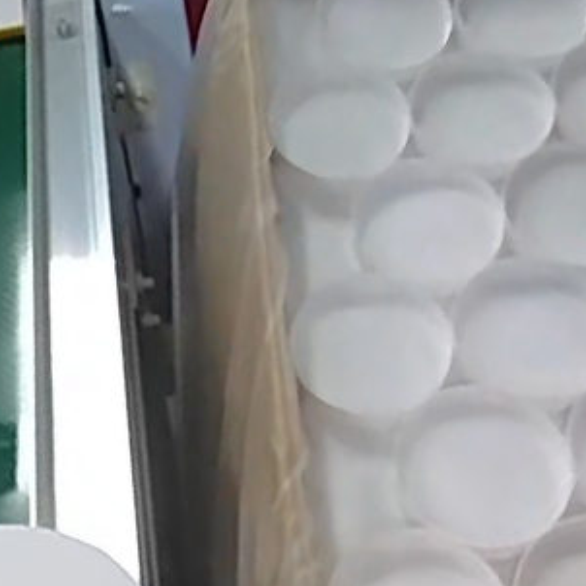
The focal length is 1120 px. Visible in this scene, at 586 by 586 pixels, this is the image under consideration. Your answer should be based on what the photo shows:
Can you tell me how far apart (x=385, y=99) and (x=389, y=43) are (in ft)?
0.111

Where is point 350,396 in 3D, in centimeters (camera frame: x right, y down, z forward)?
(2.7, 4.9, 53.8)

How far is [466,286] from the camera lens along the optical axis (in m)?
0.564

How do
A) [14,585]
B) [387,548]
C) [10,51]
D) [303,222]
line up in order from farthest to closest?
[10,51] > [303,222] > [387,548] > [14,585]

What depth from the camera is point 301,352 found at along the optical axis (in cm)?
54.4

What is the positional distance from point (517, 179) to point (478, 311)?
8.9cm

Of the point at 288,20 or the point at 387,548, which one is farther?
the point at 288,20

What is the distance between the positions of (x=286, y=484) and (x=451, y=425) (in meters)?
0.098

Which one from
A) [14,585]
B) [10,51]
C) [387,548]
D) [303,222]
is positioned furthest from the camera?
[10,51]

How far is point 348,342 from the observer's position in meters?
0.550

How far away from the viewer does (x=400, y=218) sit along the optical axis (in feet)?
1.948

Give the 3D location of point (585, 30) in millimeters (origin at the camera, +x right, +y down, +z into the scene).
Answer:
(165, -149, 644)

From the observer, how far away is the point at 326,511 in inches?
20.14

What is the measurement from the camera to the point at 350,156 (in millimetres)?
624

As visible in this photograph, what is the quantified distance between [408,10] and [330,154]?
0.100 meters

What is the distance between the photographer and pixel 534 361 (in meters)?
0.546

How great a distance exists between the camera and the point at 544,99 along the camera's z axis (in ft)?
2.069

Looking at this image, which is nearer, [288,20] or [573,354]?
[573,354]

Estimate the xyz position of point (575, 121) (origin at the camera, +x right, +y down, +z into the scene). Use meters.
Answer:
(0.153, -0.094, 0.622)

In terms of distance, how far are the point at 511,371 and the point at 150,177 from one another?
36.3 centimetres

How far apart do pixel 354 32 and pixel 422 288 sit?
16.7 centimetres

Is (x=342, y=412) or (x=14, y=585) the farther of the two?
(x=342, y=412)

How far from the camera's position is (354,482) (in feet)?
1.714
